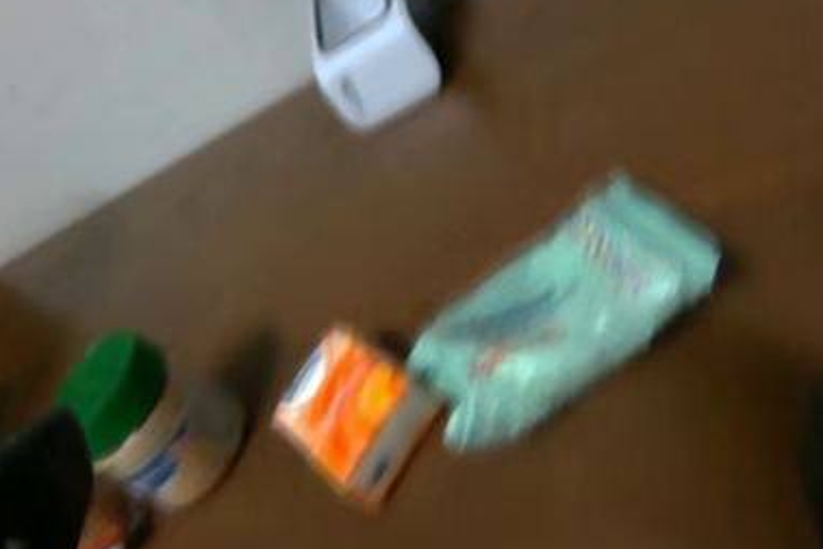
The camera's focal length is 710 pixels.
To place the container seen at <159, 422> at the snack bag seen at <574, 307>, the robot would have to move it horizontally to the right in the image.
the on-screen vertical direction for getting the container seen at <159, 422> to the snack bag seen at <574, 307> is up
